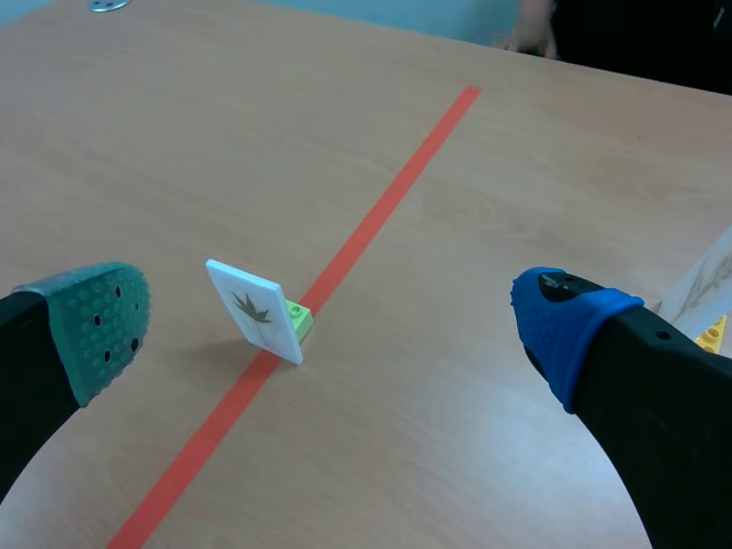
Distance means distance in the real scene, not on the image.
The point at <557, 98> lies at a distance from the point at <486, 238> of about 23 centimeters.
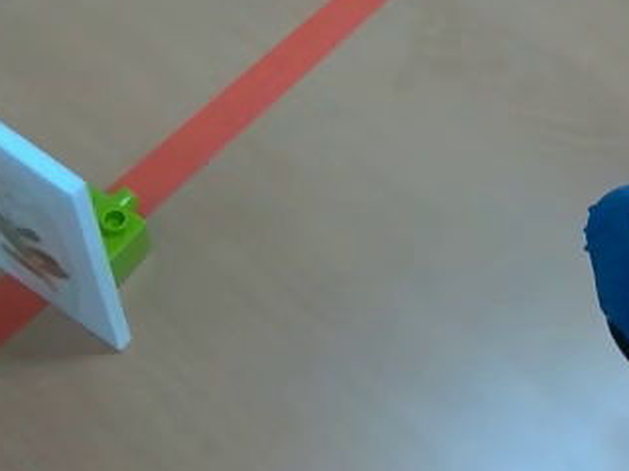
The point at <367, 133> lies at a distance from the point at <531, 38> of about 10 centimeters.
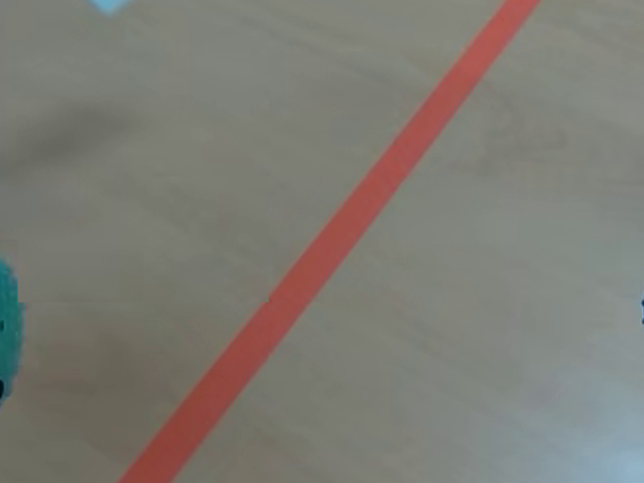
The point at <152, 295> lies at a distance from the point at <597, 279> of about 22 centimeters.
